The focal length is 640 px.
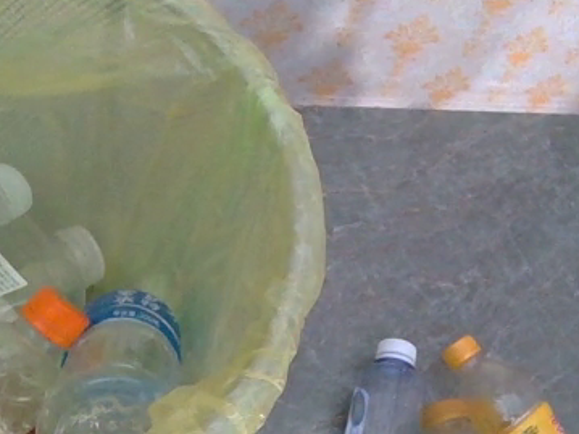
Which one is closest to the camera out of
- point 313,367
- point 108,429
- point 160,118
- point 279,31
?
point 108,429

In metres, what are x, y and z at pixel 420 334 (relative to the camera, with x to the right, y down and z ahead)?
(0.117, 0.105, 0.553)

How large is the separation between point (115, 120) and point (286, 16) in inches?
11.05

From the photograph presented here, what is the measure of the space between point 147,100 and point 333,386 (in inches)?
11.42

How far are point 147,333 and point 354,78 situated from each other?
15.72 inches

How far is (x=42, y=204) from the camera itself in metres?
0.41

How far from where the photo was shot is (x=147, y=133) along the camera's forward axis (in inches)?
12.95

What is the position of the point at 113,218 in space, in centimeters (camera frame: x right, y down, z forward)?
(-10.9, 0.2, 40.7)

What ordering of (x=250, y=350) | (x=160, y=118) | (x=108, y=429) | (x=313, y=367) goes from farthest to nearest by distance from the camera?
1. (x=313, y=367)
2. (x=160, y=118)
3. (x=108, y=429)
4. (x=250, y=350)

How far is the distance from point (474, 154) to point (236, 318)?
1.657 ft

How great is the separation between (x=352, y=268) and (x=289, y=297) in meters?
0.36

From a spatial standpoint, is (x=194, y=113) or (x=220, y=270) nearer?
(x=194, y=113)

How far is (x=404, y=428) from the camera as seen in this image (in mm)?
453

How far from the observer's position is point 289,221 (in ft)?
0.78

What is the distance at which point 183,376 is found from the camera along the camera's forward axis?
1.155 ft

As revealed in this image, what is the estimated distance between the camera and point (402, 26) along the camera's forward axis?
0.61 meters

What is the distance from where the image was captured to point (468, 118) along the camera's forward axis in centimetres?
73.4

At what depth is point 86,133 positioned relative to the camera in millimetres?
353

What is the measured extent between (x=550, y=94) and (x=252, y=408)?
684 millimetres

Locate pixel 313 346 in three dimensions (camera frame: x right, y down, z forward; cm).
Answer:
(2.0, 10.7, 52.1)

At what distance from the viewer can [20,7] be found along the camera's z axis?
0.30m

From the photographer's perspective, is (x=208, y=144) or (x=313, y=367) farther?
(x=313, y=367)

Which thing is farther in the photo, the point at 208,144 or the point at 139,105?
the point at 139,105
